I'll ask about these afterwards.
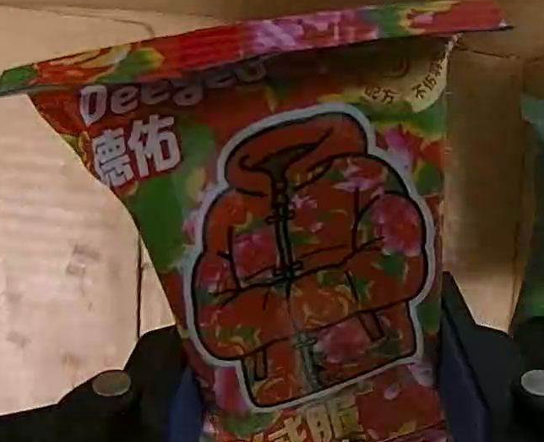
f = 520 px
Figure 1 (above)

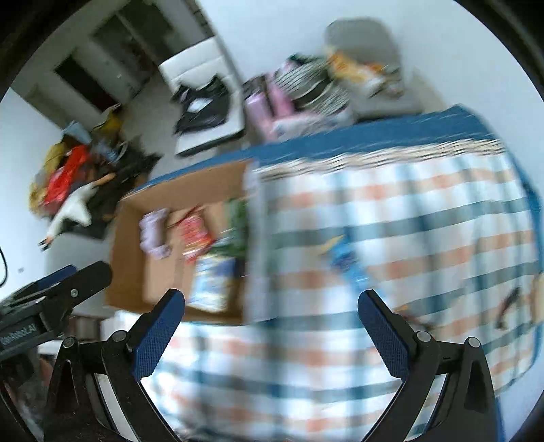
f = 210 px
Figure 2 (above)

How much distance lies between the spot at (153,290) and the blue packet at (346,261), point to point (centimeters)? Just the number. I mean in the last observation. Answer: 41.4
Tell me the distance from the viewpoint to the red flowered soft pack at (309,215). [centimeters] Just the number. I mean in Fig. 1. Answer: 9.4
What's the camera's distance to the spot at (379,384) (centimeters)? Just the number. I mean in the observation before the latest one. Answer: 10.8
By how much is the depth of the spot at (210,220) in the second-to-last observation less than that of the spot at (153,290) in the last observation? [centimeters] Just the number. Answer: 32.7
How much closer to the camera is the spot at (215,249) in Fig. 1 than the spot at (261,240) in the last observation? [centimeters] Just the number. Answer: 20.7
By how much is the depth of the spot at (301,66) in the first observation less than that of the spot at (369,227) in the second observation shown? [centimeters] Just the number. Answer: 25.7
